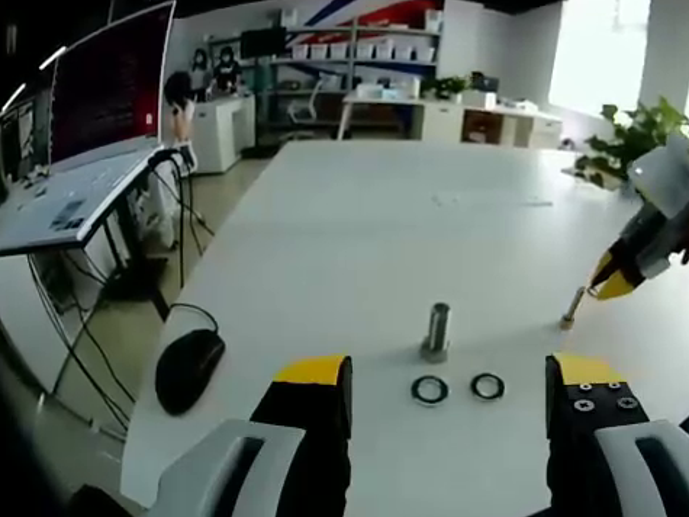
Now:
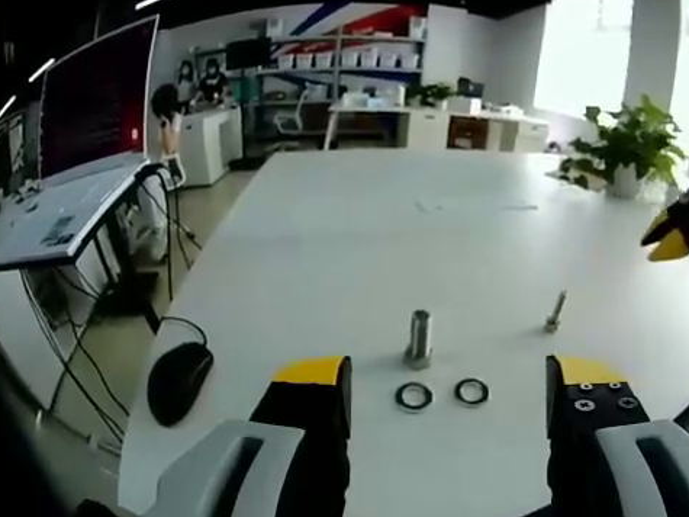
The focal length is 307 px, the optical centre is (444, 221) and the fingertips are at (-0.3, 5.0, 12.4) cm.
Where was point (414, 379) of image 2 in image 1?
[430, 373]
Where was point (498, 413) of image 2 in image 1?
[512, 408]
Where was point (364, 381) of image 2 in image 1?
[379, 373]
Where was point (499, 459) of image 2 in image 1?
[513, 455]
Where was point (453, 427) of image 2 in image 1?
[467, 422]
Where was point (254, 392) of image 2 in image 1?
[262, 384]
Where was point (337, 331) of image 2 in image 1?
[350, 322]
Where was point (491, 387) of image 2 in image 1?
[506, 382]
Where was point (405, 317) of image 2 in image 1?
[423, 310]
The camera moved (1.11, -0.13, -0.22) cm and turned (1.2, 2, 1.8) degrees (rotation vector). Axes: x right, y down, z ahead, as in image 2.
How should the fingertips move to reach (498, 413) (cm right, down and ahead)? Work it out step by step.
In image 1: (512, 408)
Lens distortion: too large to triangulate
Depth by eye ≈ 25.3 cm
Right of the camera ≈ 5.3 cm
Down from the camera ≈ 18.6 cm
From the fingertips = (right, down, depth) − fingertips = (5.3, 18.6, 25.3) − (-0.3, 5.0, 12.4) = (5.6, 13.6, 12.9) cm
Between the fingers? no
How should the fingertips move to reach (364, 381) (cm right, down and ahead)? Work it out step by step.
In image 1: (379, 373)
Lens distortion: too large to triangulate
Depth by eye ≈ 27.5 cm
Right of the camera ≈ -8.1 cm
Down from the camera ≈ 16.2 cm
From the fingertips = (right, down, depth) − fingertips = (-8.1, 16.2, 27.5) − (-0.3, 5.0, 12.4) = (-7.8, 11.2, 15.1) cm
Between the fingers? no
